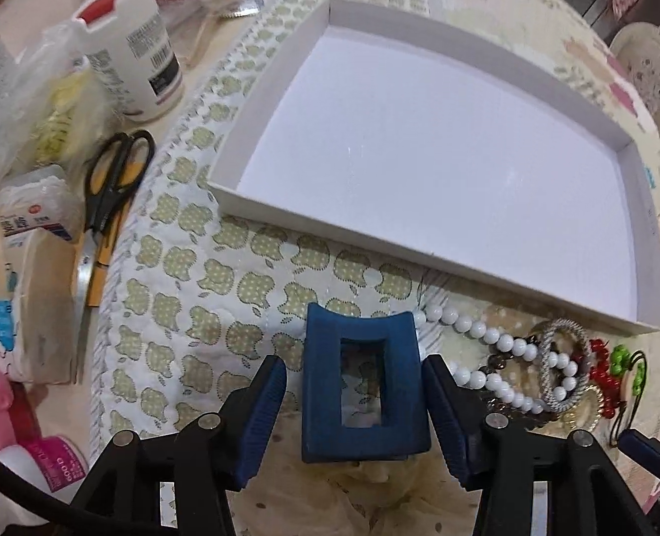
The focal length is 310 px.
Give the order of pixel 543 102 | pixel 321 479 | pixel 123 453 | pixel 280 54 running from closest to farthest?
pixel 123 453 → pixel 321 479 → pixel 280 54 → pixel 543 102

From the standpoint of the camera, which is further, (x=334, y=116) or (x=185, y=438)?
(x=334, y=116)

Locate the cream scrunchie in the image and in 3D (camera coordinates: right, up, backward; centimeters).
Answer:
(355,522), at (0.8, -11.0, -9.9)

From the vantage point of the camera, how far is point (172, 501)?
0.390 feet

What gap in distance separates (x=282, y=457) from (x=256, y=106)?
181mm

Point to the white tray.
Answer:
(649, 242)

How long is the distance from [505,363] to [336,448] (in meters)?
0.110

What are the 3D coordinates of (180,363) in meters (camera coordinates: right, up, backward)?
(-0.078, -0.048, -0.141)

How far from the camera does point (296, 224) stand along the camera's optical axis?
0.145 meters

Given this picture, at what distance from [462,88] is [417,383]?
223mm

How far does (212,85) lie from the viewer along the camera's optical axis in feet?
0.616

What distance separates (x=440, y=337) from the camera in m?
0.152

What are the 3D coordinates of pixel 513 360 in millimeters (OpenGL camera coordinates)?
(107, -54, -152)

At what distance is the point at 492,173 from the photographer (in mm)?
179

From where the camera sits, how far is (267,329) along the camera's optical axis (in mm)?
148

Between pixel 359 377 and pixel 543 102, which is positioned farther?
pixel 543 102

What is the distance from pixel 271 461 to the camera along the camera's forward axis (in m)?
0.115

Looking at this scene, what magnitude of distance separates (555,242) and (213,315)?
0.220 meters

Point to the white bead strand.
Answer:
(480, 342)

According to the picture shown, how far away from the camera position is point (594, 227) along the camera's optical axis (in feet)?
0.581
